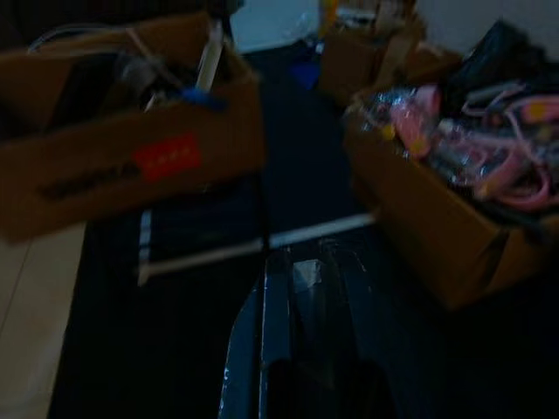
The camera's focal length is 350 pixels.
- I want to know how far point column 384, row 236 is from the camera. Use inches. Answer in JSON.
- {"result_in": 38.4}
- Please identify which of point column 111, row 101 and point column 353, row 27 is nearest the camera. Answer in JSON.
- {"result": "point column 111, row 101"}
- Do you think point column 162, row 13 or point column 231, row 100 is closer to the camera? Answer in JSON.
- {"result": "point column 231, row 100"}
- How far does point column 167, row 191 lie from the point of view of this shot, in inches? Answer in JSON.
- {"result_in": 24.8}
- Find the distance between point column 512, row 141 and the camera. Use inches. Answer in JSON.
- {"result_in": 25.4}
